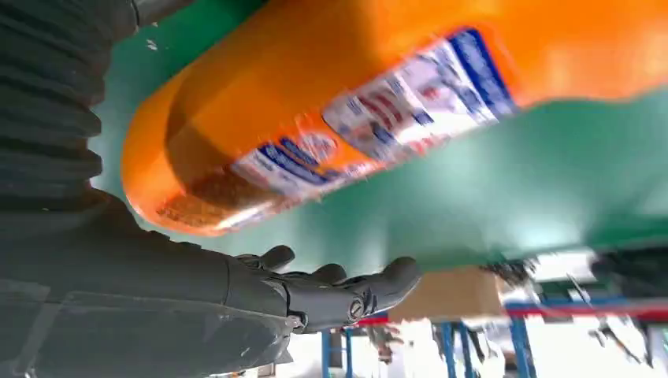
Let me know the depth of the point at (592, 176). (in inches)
13
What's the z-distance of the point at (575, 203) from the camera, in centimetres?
40
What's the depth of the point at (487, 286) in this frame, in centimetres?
76
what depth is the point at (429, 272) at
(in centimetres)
80
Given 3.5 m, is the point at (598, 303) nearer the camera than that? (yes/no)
yes
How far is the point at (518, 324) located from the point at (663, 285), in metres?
1.79
